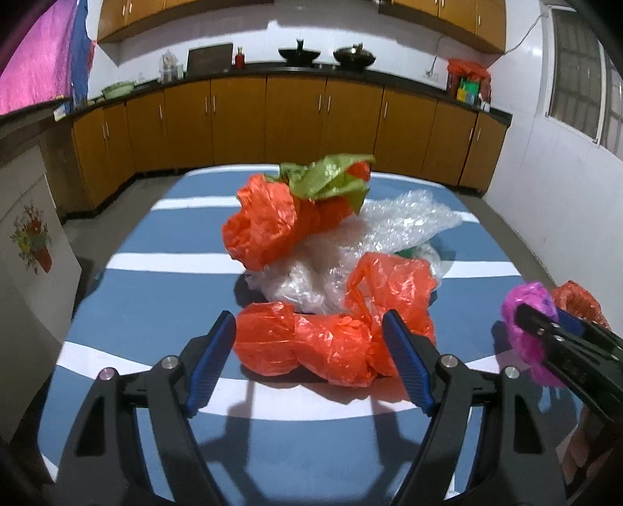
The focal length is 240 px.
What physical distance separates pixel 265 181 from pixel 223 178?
0.26 meters

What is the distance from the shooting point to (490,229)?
1.33 meters

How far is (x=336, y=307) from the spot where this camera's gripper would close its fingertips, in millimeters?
33

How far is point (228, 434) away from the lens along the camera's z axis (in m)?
0.11

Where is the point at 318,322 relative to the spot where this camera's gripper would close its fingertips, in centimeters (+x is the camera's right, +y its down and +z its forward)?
(0.5, 0.5, 0.4)

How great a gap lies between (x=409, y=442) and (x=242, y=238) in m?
0.18

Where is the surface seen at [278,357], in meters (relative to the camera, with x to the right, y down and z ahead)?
(-0.019, 0.061, 0.131)

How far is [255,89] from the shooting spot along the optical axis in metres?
1.23

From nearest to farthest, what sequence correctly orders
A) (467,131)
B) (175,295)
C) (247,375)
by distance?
(247,375) < (175,295) < (467,131)

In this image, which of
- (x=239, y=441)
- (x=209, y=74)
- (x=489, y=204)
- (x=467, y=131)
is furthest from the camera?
(x=489, y=204)

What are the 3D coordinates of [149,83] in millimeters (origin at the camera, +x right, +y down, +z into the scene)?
(-1506, -1603, 1422)

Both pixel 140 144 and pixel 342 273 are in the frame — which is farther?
pixel 140 144

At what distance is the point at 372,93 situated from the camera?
1.26 metres

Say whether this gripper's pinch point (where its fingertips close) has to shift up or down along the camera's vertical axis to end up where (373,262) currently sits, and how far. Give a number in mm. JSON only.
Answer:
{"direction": "up", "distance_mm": 30}

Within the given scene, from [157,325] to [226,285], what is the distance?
7.5cm

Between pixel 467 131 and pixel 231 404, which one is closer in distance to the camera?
pixel 231 404

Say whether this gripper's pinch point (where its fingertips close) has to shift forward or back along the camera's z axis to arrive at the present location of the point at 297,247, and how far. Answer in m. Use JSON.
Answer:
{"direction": "forward", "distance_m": 0.056}

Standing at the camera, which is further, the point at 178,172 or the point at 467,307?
the point at 178,172

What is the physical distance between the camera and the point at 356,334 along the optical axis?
0.435 ft

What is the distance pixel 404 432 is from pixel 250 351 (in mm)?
117

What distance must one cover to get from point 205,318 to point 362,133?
1.60 m

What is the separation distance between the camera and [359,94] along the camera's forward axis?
1.26 meters

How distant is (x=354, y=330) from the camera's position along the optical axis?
0.442 feet

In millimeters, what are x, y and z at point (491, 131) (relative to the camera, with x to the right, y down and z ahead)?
(1450, -980, 1313)

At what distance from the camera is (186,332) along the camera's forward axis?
0.17 meters

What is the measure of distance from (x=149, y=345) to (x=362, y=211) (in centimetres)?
24.1

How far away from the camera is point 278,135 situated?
57.15 inches
